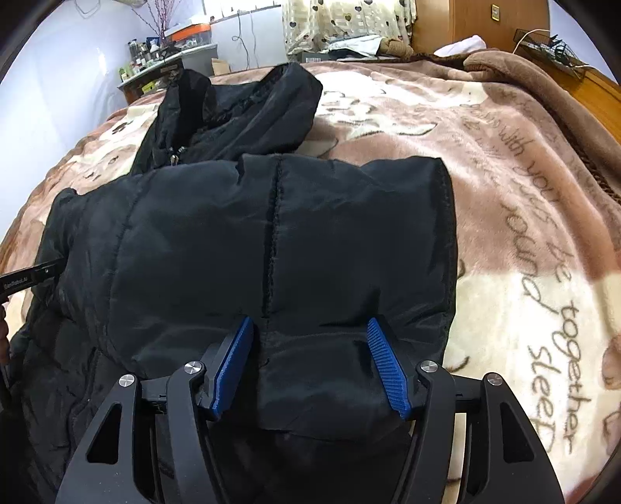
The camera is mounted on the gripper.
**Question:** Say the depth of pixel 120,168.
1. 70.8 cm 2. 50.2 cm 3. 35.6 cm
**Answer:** 3.

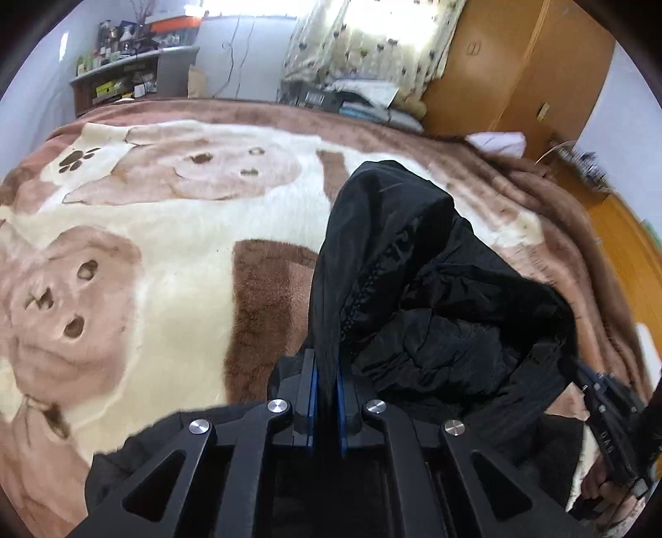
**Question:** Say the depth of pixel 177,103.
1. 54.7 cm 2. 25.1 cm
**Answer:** 1.

